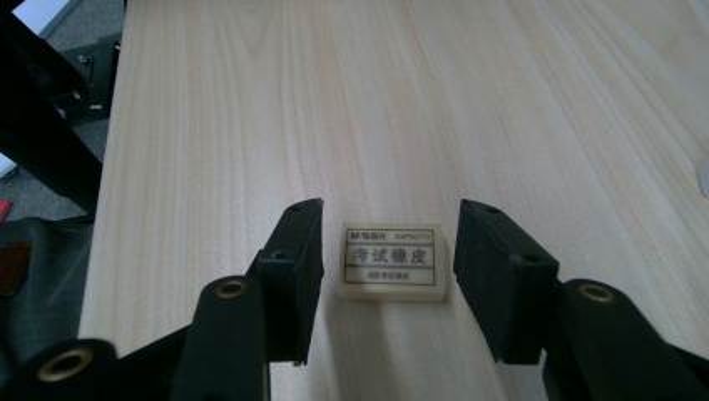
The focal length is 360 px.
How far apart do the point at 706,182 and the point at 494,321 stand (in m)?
0.108

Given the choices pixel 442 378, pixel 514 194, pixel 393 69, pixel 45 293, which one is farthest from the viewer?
pixel 45 293

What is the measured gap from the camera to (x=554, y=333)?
0.215 ft

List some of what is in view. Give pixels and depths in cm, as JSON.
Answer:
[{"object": "eraser", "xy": [393, 259], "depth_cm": 11.1}]

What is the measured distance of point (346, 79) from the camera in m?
0.159

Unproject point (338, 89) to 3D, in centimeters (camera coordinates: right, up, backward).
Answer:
(-0.7, 4.8, -15.7)

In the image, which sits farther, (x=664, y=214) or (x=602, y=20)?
(x=602, y=20)

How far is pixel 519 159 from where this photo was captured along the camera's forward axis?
135mm

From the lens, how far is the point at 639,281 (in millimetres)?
113

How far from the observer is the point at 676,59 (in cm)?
14.7

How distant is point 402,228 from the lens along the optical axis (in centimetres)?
11.5

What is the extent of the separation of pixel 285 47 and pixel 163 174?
0.080 meters

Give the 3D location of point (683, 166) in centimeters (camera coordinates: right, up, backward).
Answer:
(11.7, 1.2, -12.8)

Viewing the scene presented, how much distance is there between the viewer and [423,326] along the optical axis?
0.374ft

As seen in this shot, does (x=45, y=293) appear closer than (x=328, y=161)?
No

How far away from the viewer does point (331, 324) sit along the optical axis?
11.7cm

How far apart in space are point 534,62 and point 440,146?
0.193 feet

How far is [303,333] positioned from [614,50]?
0.169 m
